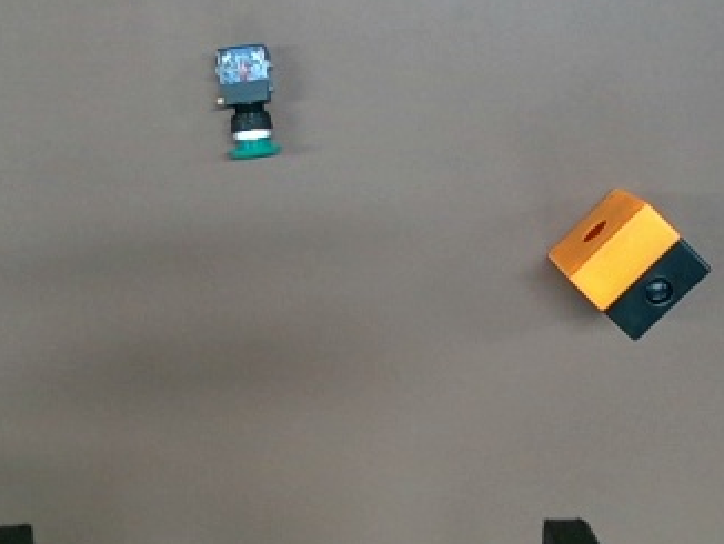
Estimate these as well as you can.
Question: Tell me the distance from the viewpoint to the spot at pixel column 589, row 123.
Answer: 24.4 inches

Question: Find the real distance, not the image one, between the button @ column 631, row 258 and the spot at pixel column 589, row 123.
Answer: 4.4 inches

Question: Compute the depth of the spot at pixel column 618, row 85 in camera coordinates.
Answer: 24.1 inches

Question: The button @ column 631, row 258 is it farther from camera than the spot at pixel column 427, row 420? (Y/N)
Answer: N

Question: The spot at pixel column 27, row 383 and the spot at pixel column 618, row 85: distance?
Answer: 19.8 inches

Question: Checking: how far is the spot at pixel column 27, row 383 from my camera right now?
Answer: 26.6 inches

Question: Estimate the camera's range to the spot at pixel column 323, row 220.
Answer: 25.2 inches

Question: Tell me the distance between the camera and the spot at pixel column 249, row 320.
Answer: 26.0 inches

